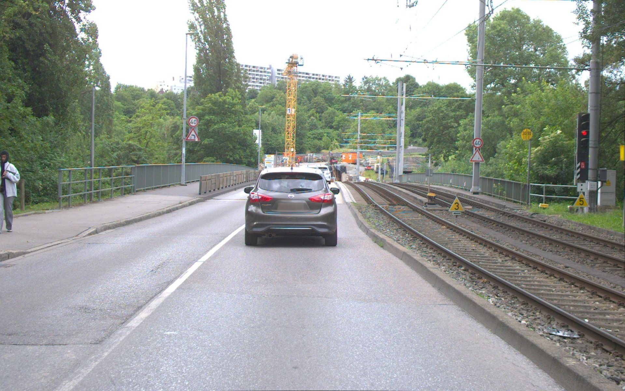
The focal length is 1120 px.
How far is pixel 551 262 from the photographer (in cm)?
2049

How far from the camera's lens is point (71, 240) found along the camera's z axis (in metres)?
21.8

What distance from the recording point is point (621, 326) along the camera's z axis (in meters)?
13.8

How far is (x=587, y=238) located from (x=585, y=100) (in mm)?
23019

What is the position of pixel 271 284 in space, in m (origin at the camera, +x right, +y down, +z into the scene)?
(-0.50, 1.20, 14.44)

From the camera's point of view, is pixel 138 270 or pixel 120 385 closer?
pixel 120 385

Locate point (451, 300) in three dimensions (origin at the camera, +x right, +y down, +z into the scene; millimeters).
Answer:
(1626, 1246, 12810)

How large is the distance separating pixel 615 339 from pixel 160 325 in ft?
15.3

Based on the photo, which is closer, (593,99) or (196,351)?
(196,351)

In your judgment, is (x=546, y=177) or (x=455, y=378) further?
(x=546, y=177)

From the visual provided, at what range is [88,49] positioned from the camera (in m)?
45.4

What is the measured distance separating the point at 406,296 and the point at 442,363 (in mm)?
4574

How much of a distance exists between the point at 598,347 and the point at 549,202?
3275 cm

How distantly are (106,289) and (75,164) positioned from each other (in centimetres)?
2785

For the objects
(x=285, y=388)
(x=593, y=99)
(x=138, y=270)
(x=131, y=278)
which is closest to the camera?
(x=285, y=388)

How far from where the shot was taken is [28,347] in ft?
31.5

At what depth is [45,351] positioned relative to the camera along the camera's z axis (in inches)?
371

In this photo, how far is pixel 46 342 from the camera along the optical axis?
9933mm

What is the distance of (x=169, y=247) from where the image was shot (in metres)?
20.4

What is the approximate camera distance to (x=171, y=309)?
1205 centimetres

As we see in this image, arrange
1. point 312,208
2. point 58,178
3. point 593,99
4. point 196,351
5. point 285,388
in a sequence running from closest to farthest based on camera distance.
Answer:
1. point 285,388
2. point 196,351
3. point 312,208
4. point 58,178
5. point 593,99

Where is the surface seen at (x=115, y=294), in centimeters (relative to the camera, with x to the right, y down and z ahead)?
(-234, 123, 1339)

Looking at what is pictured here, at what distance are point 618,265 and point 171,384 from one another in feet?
49.8
